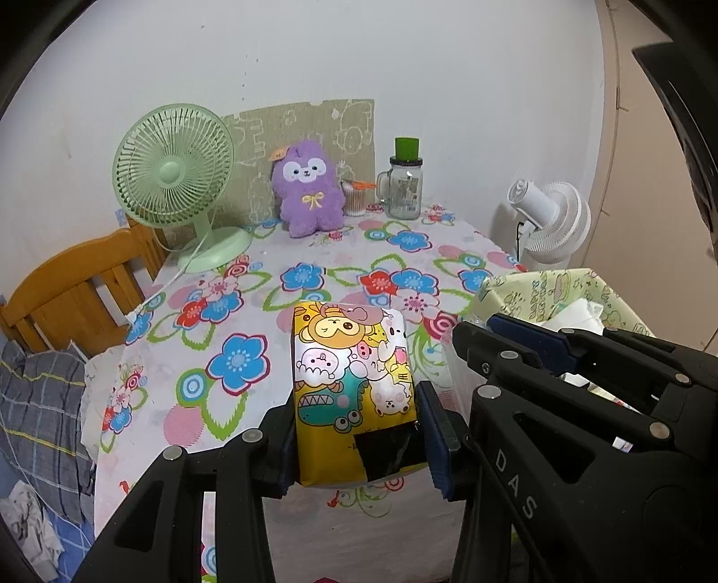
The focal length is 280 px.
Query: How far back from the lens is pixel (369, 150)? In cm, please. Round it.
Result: 61 cm
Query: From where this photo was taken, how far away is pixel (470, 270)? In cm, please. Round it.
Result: 45 cm
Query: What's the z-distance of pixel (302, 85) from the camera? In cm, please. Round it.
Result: 46 cm
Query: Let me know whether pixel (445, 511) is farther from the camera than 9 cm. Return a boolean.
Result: true
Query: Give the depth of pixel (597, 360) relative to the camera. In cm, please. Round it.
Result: 9 cm
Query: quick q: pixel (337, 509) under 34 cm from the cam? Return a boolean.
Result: true
